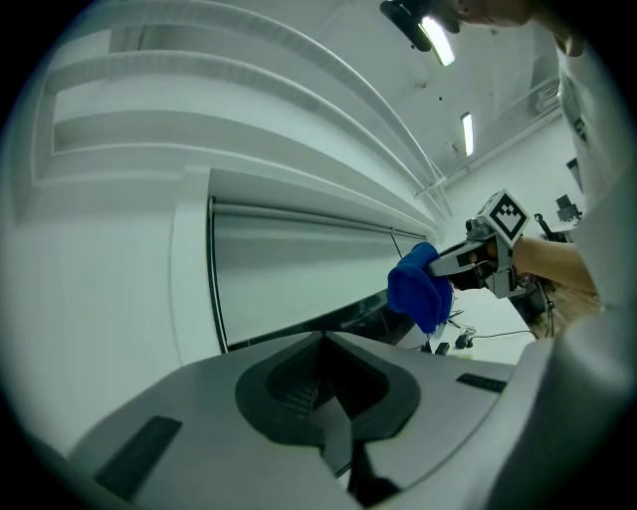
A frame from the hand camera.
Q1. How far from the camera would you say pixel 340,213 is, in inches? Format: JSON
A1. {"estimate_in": 42.3}

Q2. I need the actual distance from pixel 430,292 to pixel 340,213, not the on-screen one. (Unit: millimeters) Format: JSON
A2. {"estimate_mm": 940}

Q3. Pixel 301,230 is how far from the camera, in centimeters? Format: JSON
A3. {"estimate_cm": 87.6}

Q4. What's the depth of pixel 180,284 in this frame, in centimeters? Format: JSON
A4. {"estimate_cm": 29.4}

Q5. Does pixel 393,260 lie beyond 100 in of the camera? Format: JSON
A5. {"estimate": false}

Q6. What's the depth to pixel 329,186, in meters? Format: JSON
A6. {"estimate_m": 0.880}

